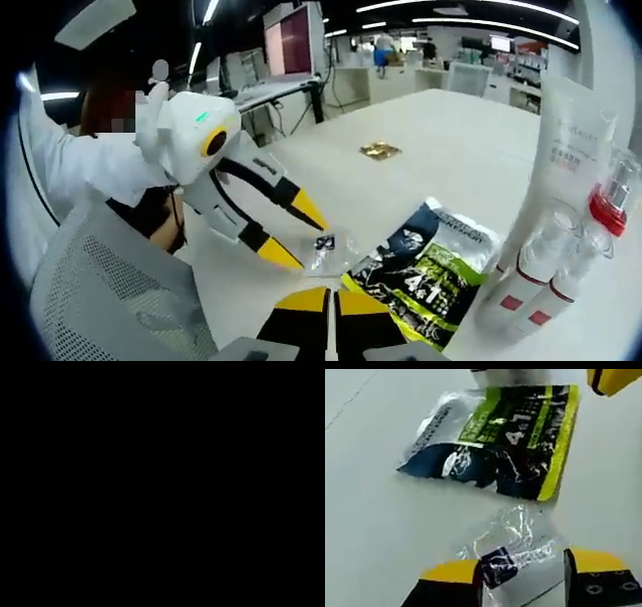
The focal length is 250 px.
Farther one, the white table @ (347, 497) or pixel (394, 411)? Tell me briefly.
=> Pixel (394, 411), by depth.
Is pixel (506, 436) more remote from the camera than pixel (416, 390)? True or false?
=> false
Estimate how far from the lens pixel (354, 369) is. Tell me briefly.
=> Estimated at 56.8 centimetres.
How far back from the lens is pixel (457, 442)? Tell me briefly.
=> 21.8 centimetres, roughly.
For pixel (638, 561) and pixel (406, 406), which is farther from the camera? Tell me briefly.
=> Farther: pixel (406, 406)
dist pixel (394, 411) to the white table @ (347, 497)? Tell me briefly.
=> approx 13.6 centimetres
